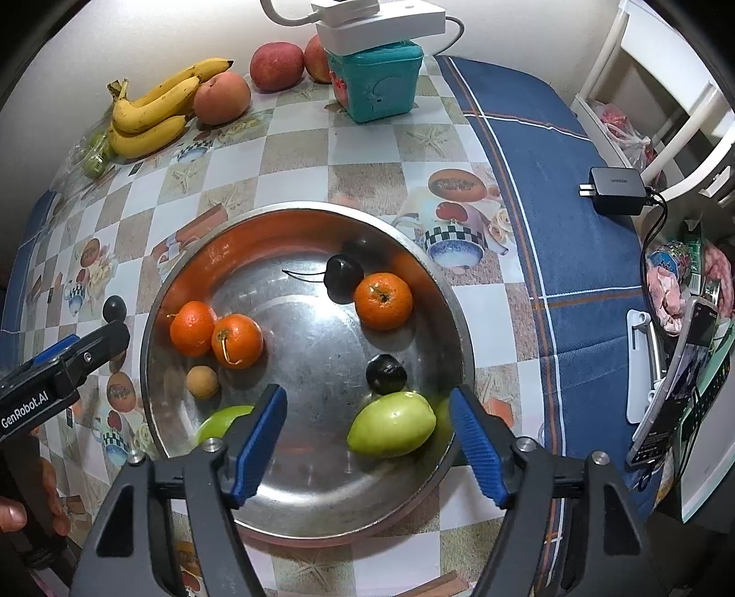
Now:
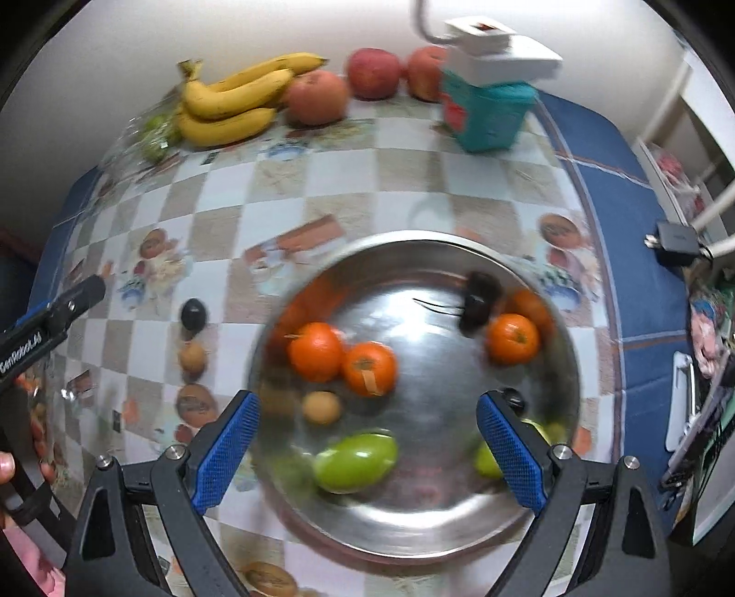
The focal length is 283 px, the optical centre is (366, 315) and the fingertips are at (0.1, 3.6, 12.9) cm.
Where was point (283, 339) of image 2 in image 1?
[166, 319]
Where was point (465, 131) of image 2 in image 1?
[350, 103]
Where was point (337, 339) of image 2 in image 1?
[210, 315]
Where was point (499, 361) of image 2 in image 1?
[371, 326]
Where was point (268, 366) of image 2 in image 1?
[156, 347]
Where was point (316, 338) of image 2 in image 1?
[188, 315]
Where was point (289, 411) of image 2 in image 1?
[180, 388]
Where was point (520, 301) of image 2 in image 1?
[390, 258]
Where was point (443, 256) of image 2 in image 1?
[309, 224]
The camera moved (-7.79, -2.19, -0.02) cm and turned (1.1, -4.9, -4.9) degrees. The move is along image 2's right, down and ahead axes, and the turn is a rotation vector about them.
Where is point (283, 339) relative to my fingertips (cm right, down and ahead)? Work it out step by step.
Match in image 1: (166, 319)
Lens distortion: too large to triangulate
Depth by eye ≈ 19.3 cm
Right of the camera = (x - centre x) · depth / focal length = (283 - 366) · 19.3 / 283 = -5.7 cm
Down from the camera = (y - centre y) · depth / focal length = (339 - 315) · 19.3 / 283 = 1.6 cm
Offset = (right, down, depth) - fingertips = (-5.7, 1.6, 19.3) - (0.1, 3.6, 12.9) = (-5.8, -2.0, 6.4) cm
If I closed now, would that point be between the fingertips? no
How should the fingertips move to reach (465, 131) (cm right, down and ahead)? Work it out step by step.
Match in image 1: (350, 103)
Lens distortion: too large to triangulate
Depth by eye ≈ 22.8 cm
Right of the camera ≈ 10.0 cm
Down from the camera ≈ -18.6 cm
Offset = (right, down, depth) - fingertips = (10.0, -18.6, 22.8) - (0.1, 3.6, 12.9) = (9.9, -22.2, 9.9) cm
If I closed now, would that point be between the fingertips? no
